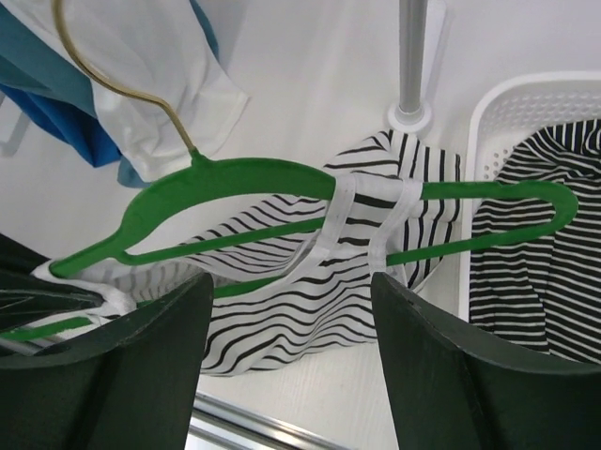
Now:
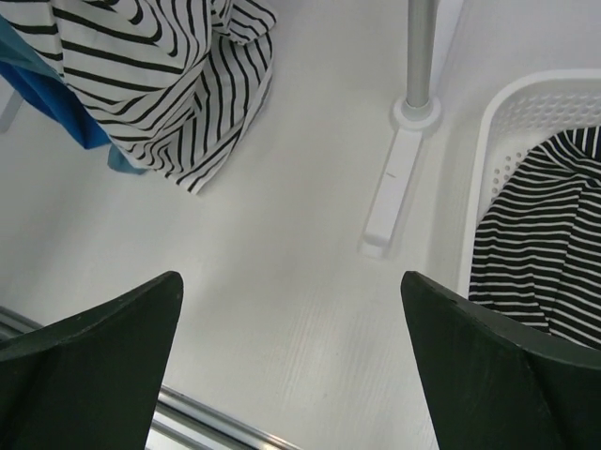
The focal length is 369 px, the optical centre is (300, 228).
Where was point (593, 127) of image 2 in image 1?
[570, 123]
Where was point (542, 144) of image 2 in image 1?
[526, 141]
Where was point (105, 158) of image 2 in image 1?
[115, 175]
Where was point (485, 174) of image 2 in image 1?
[477, 171]
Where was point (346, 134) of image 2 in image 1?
[345, 140]
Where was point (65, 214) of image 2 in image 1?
[79, 230]
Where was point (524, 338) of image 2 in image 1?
on the gripper
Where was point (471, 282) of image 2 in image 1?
[471, 271]
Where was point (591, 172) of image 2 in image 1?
[571, 164]
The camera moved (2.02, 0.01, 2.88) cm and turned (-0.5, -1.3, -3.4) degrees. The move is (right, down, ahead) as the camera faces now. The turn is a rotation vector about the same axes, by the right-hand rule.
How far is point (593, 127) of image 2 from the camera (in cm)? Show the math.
In image 1: (570, 123)
Lens distortion: small
With the camera's turn undone = (570, 123) rotated by (0.5, 1.3, 3.4) degrees = (590, 134)
Disparity in y = 134 - 127 = 7 px, too small to triangulate
Depth by eye ≈ 38.8 cm
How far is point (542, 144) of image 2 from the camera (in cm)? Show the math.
In image 1: (526, 141)
Lens distortion: small
With the camera's turn undone = (526, 141) rotated by (0.5, 1.3, 3.4) degrees = (543, 150)
Disparity in y = 150 - 144 = 6 px, too small to triangulate
Depth by eye ≈ 41.0 cm
